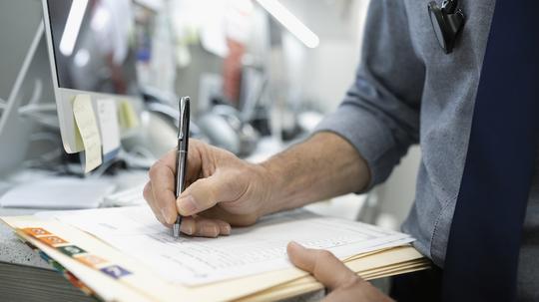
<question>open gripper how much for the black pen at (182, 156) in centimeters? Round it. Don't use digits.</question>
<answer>one centimetre</answer>
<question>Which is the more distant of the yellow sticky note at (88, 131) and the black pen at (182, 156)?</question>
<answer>the yellow sticky note</answer>
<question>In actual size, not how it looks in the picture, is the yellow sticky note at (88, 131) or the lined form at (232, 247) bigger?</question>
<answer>the lined form</answer>
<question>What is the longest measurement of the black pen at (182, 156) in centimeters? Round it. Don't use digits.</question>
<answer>thirteen centimetres</answer>
